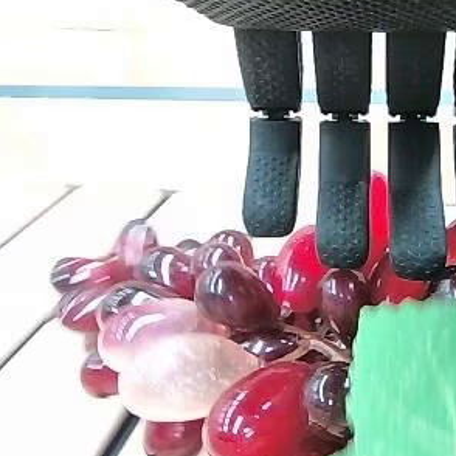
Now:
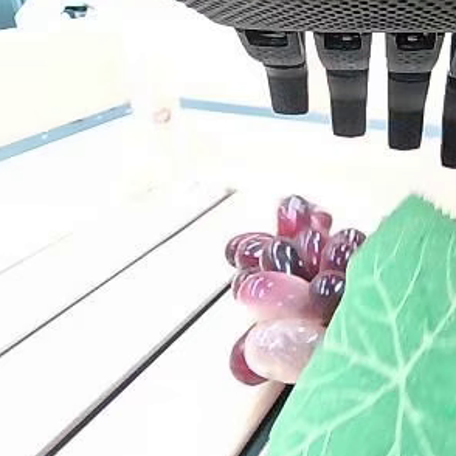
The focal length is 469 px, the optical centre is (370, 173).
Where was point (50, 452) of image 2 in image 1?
out of view
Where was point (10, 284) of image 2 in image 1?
out of view
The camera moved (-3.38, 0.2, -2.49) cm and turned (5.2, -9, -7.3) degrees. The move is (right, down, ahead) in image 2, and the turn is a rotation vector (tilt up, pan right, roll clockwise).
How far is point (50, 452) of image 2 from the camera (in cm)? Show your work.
In image 1: out of view, so can't triangulate
Estimated depth ≈ 17.9 cm
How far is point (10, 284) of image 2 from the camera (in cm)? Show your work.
In image 1: out of view, so can't triangulate
Estimated depth ≈ 28.4 cm
